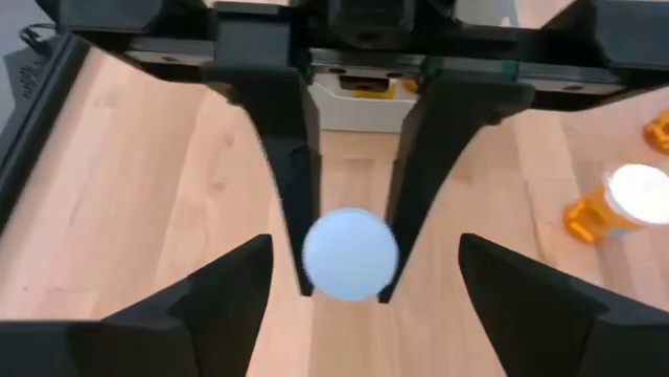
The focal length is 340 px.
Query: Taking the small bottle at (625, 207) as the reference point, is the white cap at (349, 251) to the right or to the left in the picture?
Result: left
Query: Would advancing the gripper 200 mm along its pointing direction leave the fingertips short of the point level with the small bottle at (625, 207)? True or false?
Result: false
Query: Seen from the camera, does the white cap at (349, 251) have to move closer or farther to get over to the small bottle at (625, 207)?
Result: farther
